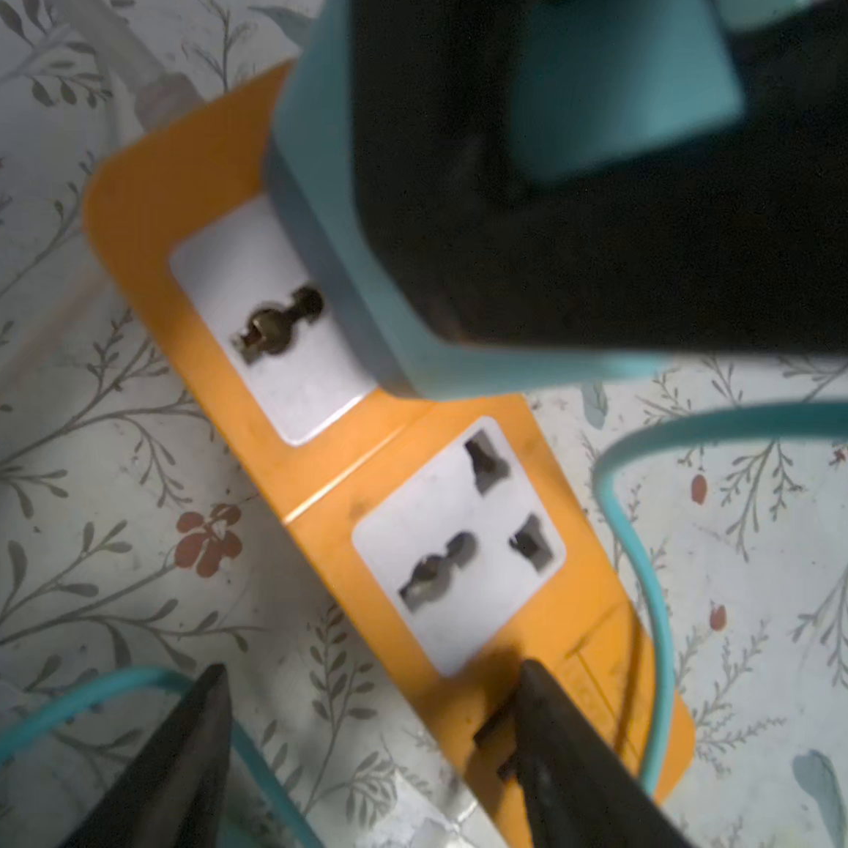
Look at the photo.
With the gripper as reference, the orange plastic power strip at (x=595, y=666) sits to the right.
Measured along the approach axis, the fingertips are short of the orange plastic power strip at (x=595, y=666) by 0.7 centimeters.
